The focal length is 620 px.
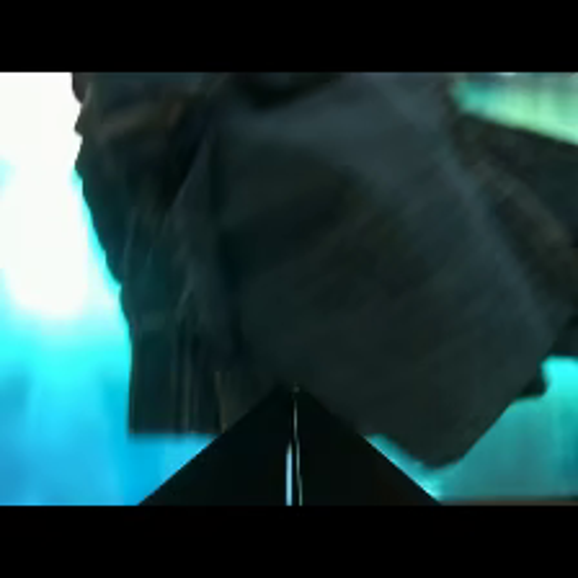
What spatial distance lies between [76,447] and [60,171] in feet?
0.599

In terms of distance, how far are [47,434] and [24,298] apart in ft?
0.295

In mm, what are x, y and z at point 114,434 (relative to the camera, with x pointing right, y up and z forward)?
(-103, -90, 410)

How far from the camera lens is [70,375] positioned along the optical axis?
40.5 centimetres

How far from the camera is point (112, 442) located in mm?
409

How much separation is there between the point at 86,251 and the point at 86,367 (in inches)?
3.01

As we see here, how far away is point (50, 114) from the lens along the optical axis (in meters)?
0.416

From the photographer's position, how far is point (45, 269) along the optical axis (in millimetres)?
402

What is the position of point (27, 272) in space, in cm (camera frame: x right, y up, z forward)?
(-15.7, 1.7, 39.9)

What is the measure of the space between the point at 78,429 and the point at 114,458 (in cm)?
3.0

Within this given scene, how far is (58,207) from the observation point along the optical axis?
0.407 meters

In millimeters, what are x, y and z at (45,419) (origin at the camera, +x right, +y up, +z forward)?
(-146, -78, 401)

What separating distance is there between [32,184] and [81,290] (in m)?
0.076

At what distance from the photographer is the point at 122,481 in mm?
408

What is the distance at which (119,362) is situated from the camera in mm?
411

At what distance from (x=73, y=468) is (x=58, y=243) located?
0.147 metres

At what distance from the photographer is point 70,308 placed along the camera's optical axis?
0.406m

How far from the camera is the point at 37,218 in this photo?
1.316ft
